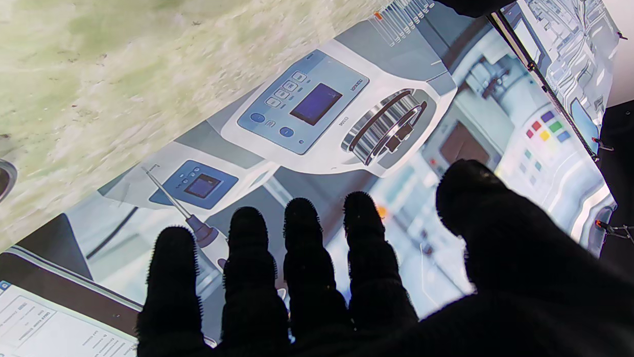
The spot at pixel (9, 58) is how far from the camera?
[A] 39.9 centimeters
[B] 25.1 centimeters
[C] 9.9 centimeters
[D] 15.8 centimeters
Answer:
[D]
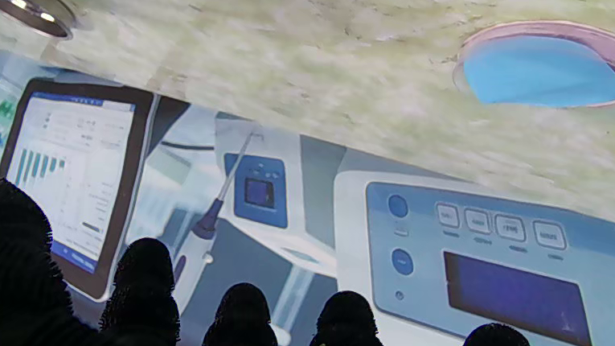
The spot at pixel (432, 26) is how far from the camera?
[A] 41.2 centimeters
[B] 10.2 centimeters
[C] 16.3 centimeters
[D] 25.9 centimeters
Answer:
[D]
